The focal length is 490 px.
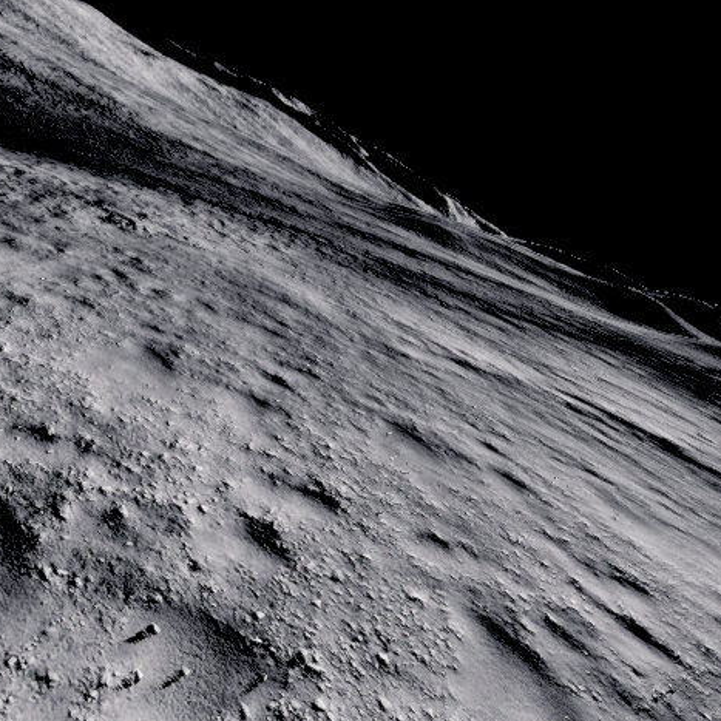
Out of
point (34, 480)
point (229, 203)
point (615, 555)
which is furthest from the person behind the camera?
point (229, 203)

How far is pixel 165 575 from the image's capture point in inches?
141

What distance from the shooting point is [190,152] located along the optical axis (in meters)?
73.6

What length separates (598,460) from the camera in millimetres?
11453

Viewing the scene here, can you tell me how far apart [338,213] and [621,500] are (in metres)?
63.6

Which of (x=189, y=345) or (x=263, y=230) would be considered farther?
(x=263, y=230)

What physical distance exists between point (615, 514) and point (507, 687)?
18.4ft

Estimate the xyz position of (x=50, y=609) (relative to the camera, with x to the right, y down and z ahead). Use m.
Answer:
(-1.90, 1.52, 2.98)

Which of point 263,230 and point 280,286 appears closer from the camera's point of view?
point 280,286

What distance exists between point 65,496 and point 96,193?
25361mm

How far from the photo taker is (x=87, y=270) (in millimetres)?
10411

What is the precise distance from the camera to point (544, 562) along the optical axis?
19.3ft

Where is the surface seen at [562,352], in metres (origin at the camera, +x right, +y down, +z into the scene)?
(10.87, -0.42, 26.88)

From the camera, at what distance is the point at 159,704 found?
2719mm

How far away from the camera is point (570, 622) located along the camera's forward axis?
4.95 m

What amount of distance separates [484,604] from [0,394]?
5181 mm

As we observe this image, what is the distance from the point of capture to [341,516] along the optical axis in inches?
203

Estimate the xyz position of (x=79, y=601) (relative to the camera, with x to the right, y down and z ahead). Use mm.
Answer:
(-1795, 1536, 3108)

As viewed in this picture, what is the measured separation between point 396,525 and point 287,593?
71.3 inches

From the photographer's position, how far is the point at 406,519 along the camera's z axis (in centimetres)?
561

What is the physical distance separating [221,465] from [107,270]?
7840 mm

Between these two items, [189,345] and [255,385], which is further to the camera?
[189,345]

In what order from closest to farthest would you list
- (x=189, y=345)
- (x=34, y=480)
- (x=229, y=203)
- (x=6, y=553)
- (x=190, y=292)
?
(x=6, y=553), (x=34, y=480), (x=189, y=345), (x=190, y=292), (x=229, y=203)
